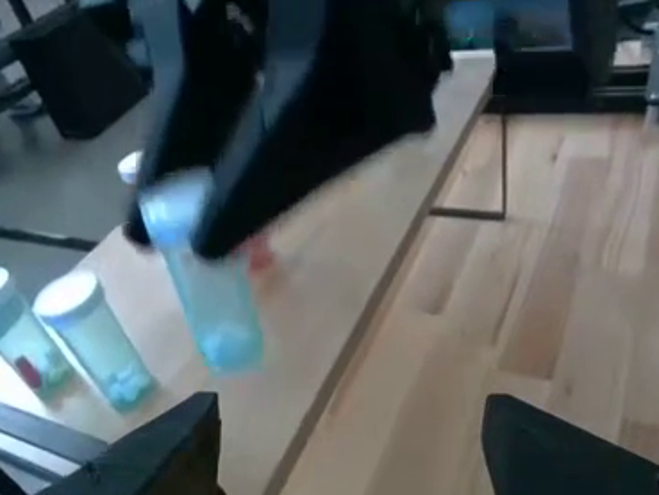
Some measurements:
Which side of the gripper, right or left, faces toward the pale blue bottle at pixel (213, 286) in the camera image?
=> left
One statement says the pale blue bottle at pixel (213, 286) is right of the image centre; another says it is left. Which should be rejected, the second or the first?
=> the first
